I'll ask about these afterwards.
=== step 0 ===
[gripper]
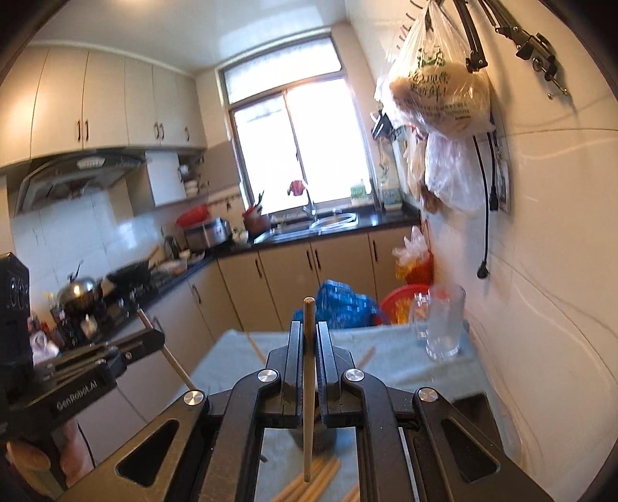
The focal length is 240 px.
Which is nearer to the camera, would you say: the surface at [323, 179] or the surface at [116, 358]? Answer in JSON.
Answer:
{"answer": "surface at [116, 358]"}
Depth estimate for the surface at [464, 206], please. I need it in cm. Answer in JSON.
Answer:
{"answer_cm": 50.4}
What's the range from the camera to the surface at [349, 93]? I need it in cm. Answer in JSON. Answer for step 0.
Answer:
{"answer_cm": 157.8}
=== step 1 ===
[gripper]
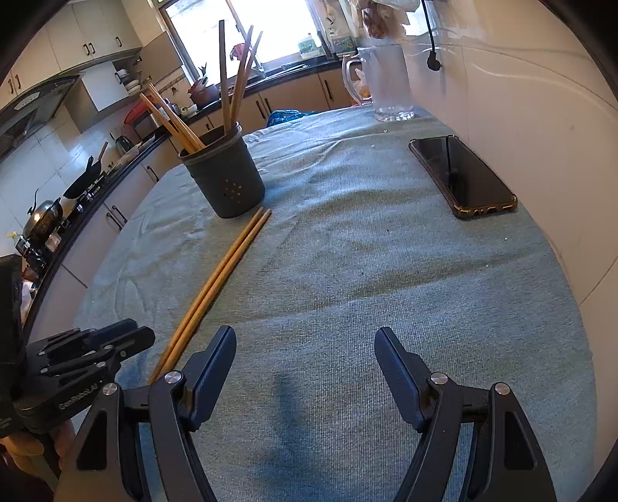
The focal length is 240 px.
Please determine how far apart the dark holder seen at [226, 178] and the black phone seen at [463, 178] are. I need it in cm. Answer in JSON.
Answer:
{"answer_cm": 26.1}
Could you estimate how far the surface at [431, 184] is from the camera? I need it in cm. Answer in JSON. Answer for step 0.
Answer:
{"answer_cm": 56.1}
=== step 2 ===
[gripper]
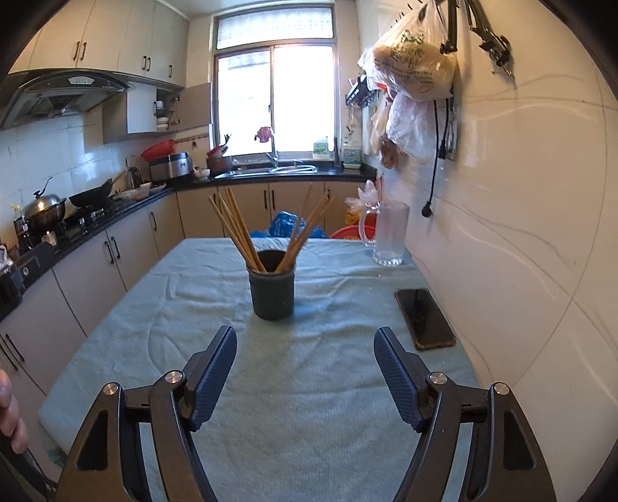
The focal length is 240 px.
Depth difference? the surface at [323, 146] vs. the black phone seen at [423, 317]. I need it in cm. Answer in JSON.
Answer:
{"answer_cm": 146.3}
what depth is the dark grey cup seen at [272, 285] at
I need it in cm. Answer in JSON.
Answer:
{"answer_cm": 36.4}
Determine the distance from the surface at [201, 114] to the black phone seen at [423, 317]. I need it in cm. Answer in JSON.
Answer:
{"answer_cm": 227.3}
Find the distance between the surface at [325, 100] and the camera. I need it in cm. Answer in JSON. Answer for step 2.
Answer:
{"answer_cm": 169.8}
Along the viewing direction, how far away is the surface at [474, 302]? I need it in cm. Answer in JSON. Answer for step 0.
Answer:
{"answer_cm": 63.9}
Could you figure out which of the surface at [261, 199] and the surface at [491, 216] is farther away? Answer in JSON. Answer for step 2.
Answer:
{"answer": "surface at [261, 199]"}
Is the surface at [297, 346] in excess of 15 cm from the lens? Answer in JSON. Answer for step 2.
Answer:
{"answer": true}
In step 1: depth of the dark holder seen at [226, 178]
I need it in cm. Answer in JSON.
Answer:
{"answer_cm": 24.3}
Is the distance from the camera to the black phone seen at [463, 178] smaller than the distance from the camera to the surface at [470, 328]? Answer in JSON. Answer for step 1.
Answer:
{"answer": false}
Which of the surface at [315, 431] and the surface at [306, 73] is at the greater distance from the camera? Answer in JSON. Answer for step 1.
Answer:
{"answer": "surface at [306, 73]"}
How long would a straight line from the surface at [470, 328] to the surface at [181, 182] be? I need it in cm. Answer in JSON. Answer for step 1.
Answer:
{"answer_cm": 56.7}
